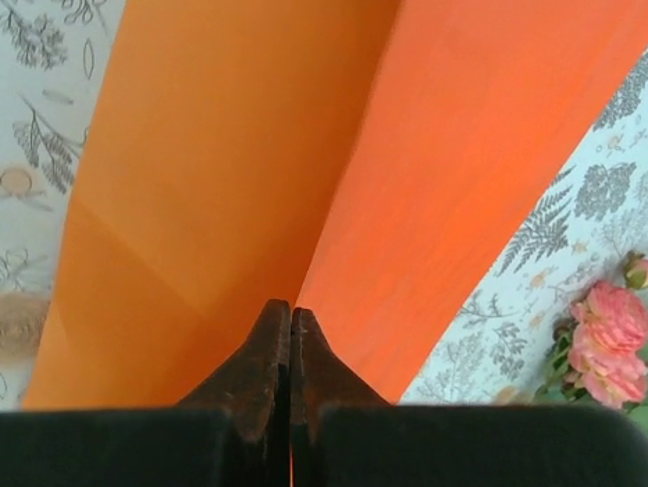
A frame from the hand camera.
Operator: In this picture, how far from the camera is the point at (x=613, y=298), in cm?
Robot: Around 49.3 cm
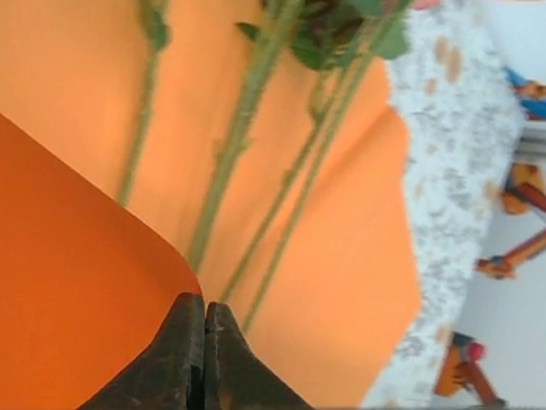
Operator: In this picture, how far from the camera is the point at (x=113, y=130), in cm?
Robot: Around 33.6 cm
